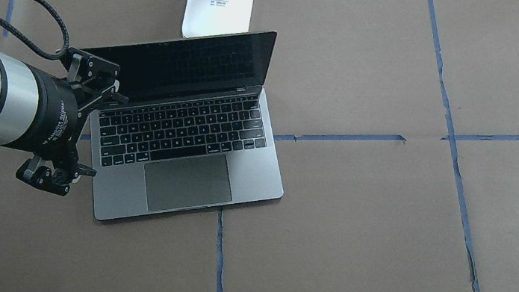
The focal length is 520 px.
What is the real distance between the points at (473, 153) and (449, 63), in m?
0.18
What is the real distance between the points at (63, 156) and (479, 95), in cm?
73.6
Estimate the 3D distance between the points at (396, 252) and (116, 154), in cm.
48.3
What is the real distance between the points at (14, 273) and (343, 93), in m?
0.63
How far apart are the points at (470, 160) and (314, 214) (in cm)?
28.6
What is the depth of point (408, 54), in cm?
96.7
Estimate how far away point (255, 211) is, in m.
0.85
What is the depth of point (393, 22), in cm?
98.5
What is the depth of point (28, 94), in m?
0.42
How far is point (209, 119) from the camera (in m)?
0.90
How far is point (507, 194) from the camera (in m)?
0.86
